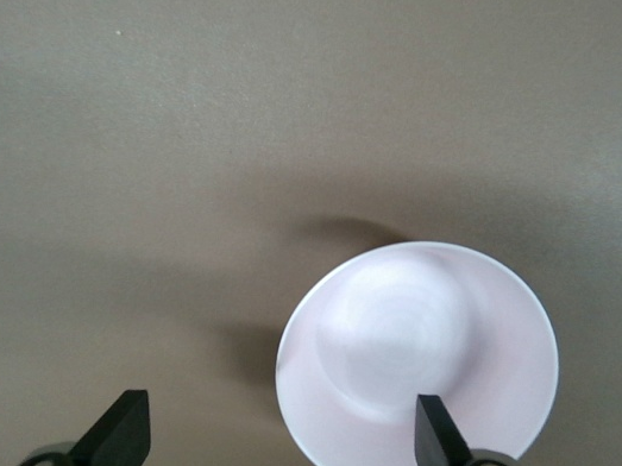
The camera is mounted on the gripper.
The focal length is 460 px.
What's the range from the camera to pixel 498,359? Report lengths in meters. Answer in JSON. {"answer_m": 0.220}
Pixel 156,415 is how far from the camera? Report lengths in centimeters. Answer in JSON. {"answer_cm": 24.9}
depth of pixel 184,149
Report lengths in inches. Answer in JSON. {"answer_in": 8.8}
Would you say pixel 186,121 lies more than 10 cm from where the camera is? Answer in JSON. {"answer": true}
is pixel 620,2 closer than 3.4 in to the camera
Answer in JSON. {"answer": false}
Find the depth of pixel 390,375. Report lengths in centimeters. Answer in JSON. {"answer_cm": 23.5}
